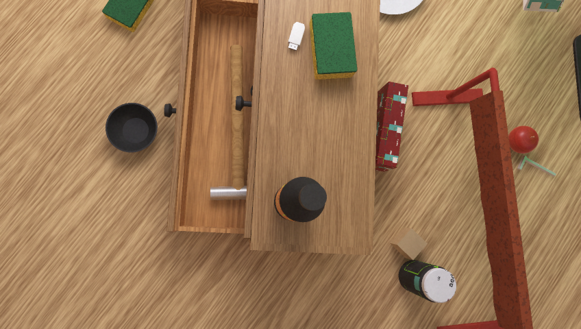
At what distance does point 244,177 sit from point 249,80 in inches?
8.14

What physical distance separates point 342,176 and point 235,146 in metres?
0.261

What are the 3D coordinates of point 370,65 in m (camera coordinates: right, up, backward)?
(0.136, 0.169, -0.774)

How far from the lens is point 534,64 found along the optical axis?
1.038m

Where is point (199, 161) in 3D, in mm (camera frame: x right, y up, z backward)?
(-185, 6, -926)

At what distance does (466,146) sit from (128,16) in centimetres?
76.8

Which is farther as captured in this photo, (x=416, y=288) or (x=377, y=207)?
(x=377, y=207)

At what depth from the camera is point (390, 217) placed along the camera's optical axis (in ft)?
3.173

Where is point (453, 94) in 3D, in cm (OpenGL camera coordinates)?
(34.5, 14.9, -96.3)

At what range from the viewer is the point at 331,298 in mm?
937

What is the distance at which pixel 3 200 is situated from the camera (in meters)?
0.895

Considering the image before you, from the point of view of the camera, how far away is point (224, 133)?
0.937 metres

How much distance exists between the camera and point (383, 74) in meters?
1.000

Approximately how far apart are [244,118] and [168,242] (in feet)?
0.966

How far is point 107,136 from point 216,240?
29.8cm

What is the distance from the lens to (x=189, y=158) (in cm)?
92.4

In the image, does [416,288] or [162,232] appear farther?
[162,232]

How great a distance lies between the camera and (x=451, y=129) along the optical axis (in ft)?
3.286

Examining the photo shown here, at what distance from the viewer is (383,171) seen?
0.967 metres

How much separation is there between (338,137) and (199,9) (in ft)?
1.408
